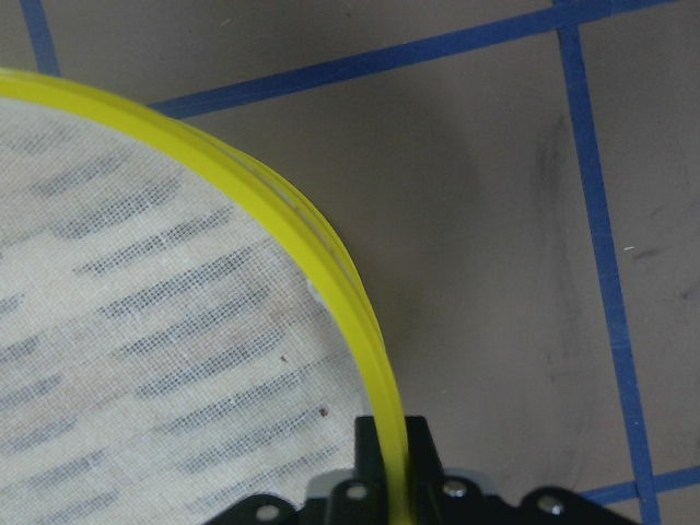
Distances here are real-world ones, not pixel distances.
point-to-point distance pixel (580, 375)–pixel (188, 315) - 0.194 m.
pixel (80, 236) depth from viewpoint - 0.155 m.
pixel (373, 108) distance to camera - 0.238 m.
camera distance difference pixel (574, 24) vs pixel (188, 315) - 0.074 m.
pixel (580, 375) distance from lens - 0.252 m.
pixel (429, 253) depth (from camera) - 0.245 m.
